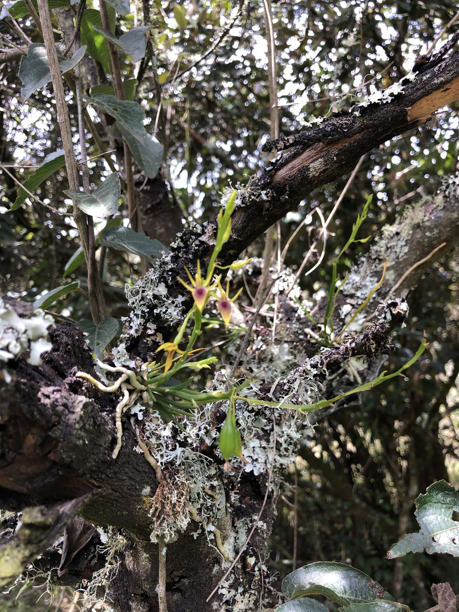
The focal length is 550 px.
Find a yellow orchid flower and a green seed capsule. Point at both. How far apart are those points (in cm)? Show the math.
Yellow orchid flower: pixel (197, 287), depth ≈ 20.8 cm
Green seed capsule: pixel (230, 437), depth ≈ 22.0 cm
Offset across the image ≈ 6.1 cm
Depth offset = 22.0 − 20.8 = 1.2 cm
Distance = √(offset across the image² + depth offset²) = √(6.1² + 1.2²) = 6.2 cm
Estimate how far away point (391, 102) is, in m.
0.298
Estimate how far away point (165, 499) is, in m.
0.257
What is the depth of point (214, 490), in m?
0.290
